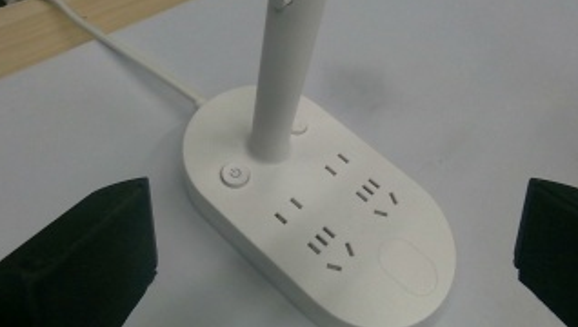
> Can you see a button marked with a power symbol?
Yes, there is one
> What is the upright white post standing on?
A white rounded base with sockets
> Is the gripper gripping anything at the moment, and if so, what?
No, nothing
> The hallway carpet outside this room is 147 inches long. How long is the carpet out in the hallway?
The hallway carpet is 147 inches long.
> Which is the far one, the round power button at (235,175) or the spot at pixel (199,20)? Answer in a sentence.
Between the round power button at (235,175) and the spot at pixel (199,20), the one lying at greater depth is the spot at pixel (199,20).
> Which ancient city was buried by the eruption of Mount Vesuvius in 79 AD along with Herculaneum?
Pompeii was buried by that eruption as well.
